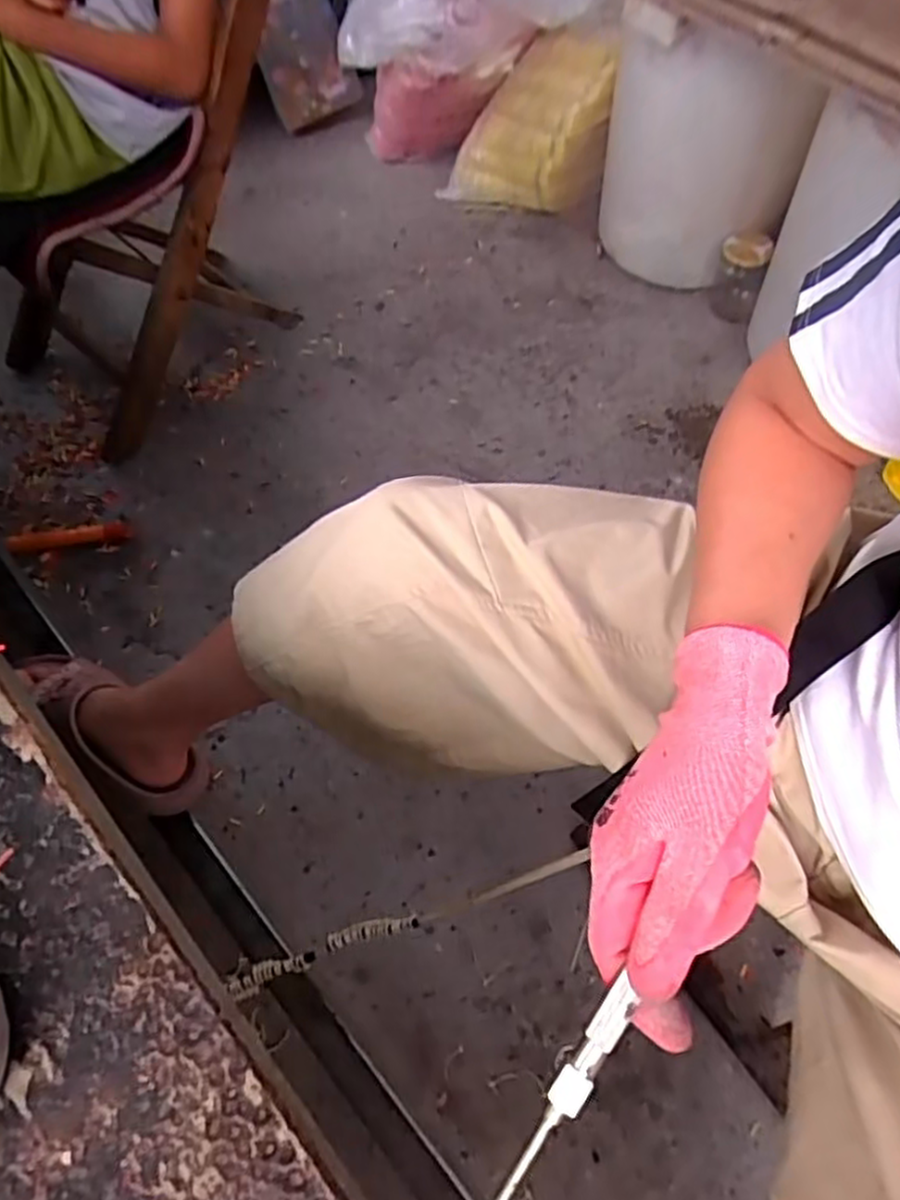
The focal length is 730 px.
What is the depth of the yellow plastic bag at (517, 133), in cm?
135.1
